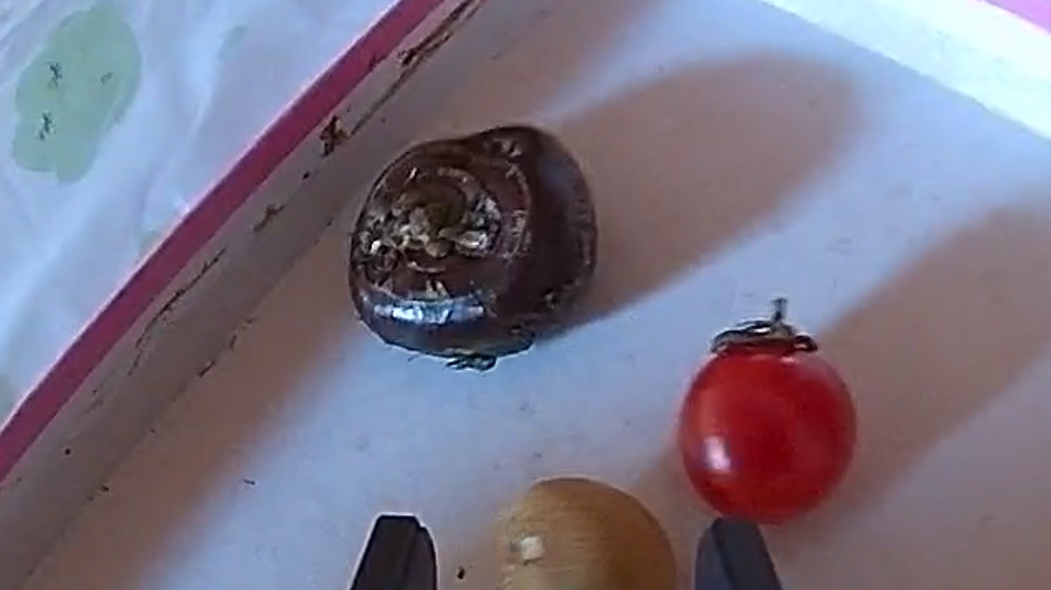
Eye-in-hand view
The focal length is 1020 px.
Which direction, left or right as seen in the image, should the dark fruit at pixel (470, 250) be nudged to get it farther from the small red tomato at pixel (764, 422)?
left

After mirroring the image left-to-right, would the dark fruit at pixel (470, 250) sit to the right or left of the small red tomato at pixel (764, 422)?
right

